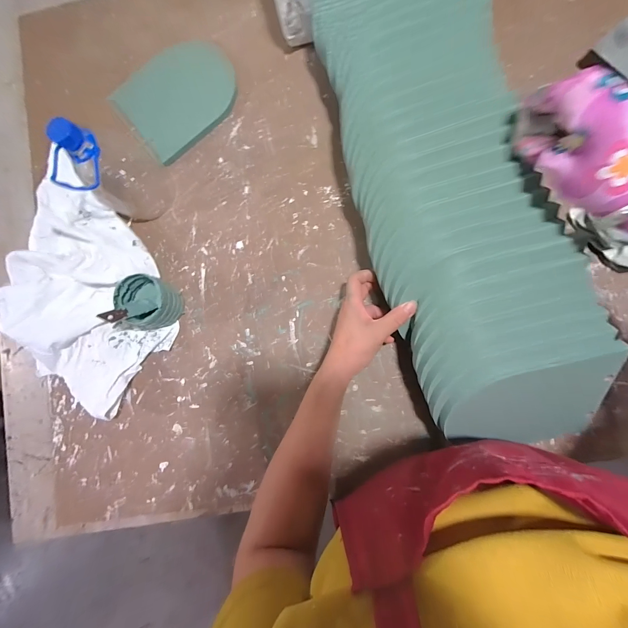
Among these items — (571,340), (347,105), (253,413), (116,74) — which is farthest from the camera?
(116,74)

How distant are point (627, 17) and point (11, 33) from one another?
3.062ft

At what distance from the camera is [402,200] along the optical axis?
1.047 feet

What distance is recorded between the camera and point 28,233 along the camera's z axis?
0.467 metres

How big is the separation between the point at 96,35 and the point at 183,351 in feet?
1.688

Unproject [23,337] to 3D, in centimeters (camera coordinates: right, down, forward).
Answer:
(-39.0, 3.2, 39.0)

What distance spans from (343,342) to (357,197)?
0.574 feet

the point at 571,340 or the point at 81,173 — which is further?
the point at 81,173

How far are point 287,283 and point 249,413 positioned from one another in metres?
0.191

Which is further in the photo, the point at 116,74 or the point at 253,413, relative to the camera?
the point at 116,74

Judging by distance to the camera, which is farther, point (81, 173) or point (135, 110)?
point (135, 110)

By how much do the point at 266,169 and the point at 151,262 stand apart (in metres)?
0.216

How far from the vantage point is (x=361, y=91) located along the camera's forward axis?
1.105 feet

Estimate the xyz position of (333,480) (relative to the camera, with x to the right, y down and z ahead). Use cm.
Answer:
(2.6, 22.5, 39.2)

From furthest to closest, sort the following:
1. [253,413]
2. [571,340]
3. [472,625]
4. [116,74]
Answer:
[116,74] > [253,413] > [571,340] > [472,625]

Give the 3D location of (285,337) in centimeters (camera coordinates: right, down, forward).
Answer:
(-4.1, 3.3, 41.2)

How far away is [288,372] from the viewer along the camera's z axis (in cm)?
40.6

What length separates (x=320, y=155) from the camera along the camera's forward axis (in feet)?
1.398

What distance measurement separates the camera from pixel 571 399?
36.2 cm

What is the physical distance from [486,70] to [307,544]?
52.5cm

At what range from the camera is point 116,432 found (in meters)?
0.427

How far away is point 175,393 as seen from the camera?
1.386 ft

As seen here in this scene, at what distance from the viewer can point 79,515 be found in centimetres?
42.9
